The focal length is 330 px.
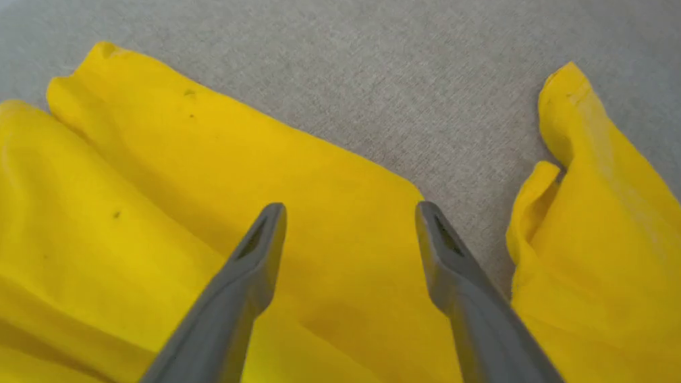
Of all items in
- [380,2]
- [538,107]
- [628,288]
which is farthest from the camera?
[380,2]

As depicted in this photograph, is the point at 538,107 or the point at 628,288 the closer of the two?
the point at 628,288

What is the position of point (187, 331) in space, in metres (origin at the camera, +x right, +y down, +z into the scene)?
(-0.028, 0.026, 0.066)

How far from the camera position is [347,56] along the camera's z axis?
0.17 meters

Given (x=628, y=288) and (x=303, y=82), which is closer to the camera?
(x=628, y=288)

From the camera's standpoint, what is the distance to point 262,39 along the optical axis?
0.17 m

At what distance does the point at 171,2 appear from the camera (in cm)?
18.7

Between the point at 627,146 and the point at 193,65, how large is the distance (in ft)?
0.73

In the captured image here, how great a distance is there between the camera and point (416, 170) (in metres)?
0.15

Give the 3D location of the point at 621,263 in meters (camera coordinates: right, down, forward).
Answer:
(0.112, 0.029, 0.125)

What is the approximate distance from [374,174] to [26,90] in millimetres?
180

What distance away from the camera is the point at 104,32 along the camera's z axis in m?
0.18

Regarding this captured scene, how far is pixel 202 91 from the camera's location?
0.16 m

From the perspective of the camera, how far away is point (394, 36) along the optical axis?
178 millimetres

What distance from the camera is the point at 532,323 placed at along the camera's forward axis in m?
0.13

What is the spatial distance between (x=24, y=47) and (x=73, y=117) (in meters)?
0.07

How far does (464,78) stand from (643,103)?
11.4 centimetres

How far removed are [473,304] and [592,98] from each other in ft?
0.51

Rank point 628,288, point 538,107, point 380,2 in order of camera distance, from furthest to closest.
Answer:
point 380,2 → point 538,107 → point 628,288

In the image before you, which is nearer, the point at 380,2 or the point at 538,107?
the point at 538,107

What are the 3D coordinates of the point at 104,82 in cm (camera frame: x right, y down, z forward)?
(-11.6, -5.4, 16.5)

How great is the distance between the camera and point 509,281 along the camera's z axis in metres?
0.14

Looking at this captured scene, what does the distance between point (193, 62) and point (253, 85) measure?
3.5 cm
